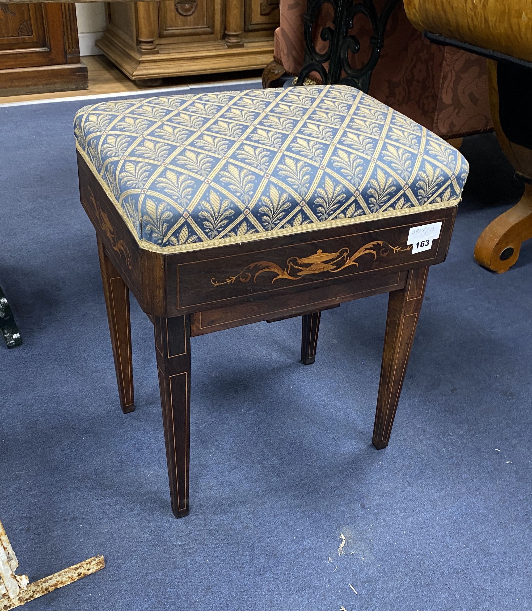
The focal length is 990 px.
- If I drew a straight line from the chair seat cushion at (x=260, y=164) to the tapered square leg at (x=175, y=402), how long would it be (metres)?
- The 3D distance between the chair seat cushion at (x=260, y=164) and the tapered square leg at (x=175, y=402) comes to 0.361 metres.
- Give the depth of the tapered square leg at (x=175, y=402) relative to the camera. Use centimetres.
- The camera is separated from the tapered square leg at (x=175, y=402) by 141.5 centimetres.
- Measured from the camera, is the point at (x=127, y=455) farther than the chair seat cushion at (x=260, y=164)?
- Yes.
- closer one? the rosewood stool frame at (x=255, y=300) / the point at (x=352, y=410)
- Looking at the rosewood stool frame at (x=255, y=300) and the point at (x=352, y=410), what sits nearer the lens is the rosewood stool frame at (x=255, y=300).
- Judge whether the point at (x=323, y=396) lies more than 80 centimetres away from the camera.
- Yes.
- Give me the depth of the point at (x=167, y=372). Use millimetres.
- The range from the camera to the point at (x=167, y=372) is 1379 millimetres.
